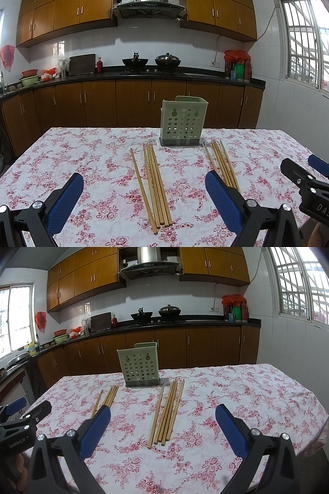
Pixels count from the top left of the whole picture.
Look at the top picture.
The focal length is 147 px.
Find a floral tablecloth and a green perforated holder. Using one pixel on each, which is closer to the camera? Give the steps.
Floral tablecloth: pixel (97, 238), depth ≈ 18.1 cm
Green perforated holder: pixel (183, 122), depth ≈ 41.7 cm
Compare the depths: 18.1 < 41.7
Closer to the camera: floral tablecloth
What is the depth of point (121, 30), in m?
1.70
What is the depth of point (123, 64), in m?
1.90
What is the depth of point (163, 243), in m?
0.18
